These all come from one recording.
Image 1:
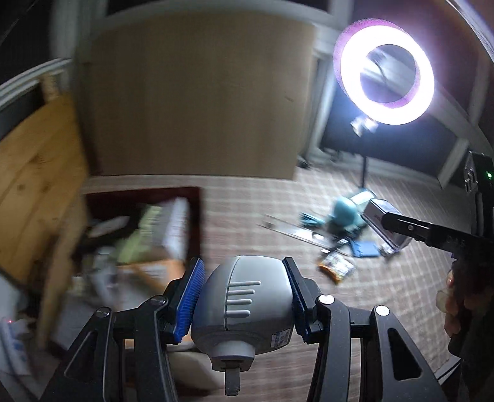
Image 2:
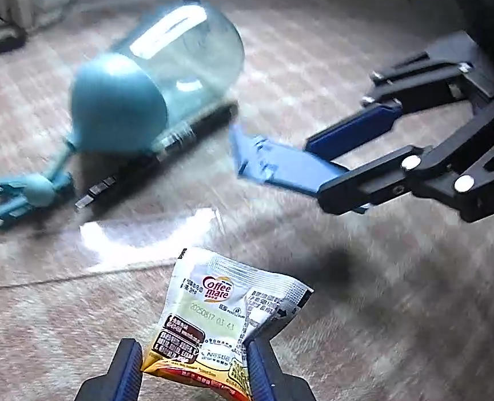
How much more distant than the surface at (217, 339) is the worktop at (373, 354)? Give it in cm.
6.4 centimeters

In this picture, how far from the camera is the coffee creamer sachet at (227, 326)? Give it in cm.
12.8 centimeters

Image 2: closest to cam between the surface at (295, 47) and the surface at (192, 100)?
the surface at (192, 100)

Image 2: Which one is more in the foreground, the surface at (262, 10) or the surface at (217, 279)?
the surface at (217, 279)

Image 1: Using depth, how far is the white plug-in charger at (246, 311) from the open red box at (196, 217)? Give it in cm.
24.8 centimeters

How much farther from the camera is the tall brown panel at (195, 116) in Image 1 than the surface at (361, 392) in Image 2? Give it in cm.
23.0 centimeters

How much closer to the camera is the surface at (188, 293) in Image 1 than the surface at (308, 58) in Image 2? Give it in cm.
28.5 centimeters

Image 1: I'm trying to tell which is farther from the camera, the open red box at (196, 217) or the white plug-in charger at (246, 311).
the open red box

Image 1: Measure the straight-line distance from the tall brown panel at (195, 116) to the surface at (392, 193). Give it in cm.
64.5 centimeters

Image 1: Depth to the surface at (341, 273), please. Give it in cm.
31.8 centimeters

